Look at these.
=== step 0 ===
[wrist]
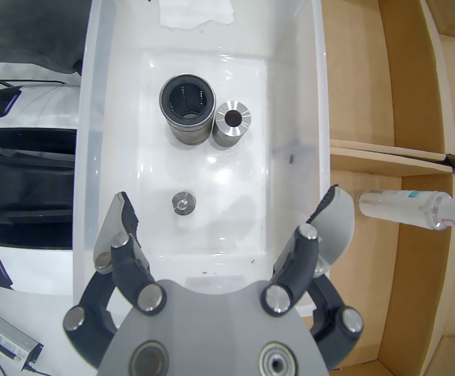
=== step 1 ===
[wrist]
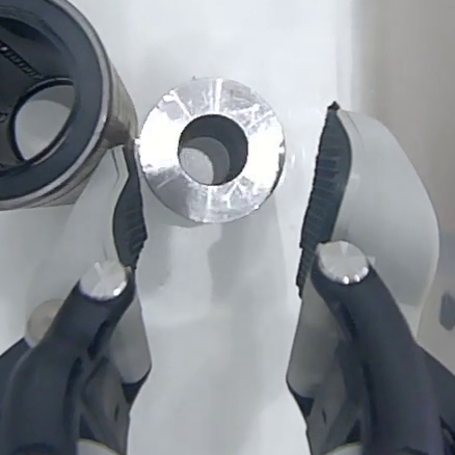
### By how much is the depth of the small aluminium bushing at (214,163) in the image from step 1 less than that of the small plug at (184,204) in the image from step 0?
0.031 metres.

